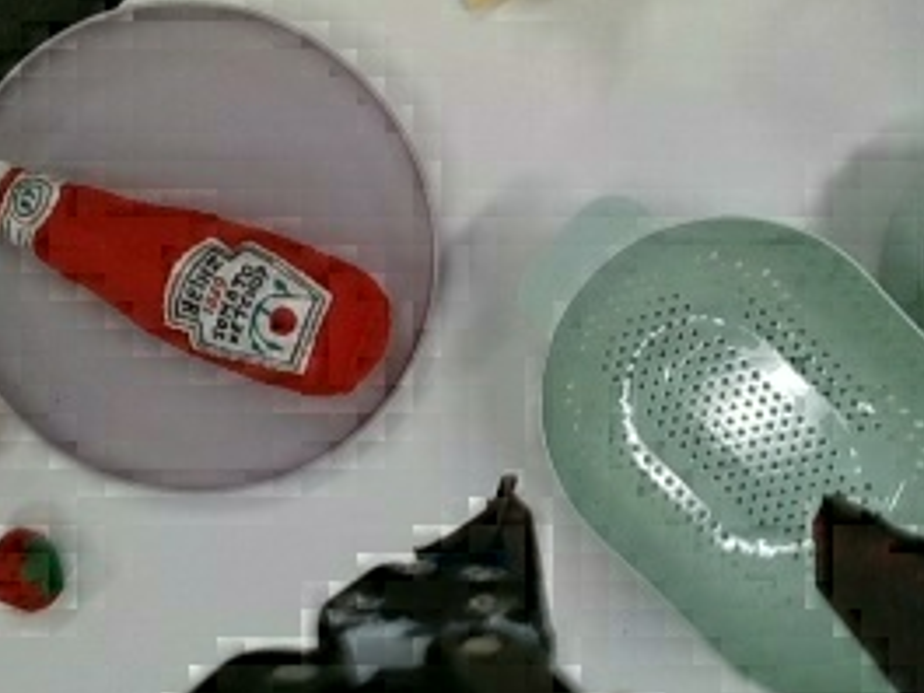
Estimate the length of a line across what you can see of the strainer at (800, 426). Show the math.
True size ≈ 18.1 cm
Edges: (647, 580), (909, 318)
Size in pixels = √((909 - 647)² + (580 - 318)²) = 371 px
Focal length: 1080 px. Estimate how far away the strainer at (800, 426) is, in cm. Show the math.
Distance = focal length · true size / size in pixels = 1080 · 18.1 / 371 = 52.7 cm
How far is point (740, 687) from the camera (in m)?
0.593
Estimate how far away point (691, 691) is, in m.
0.593
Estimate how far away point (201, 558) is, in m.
0.587
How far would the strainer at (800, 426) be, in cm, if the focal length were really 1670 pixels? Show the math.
Distance = focal length · true size / size in pixels = 1670 · 18.1 / 371 = 81.5 cm
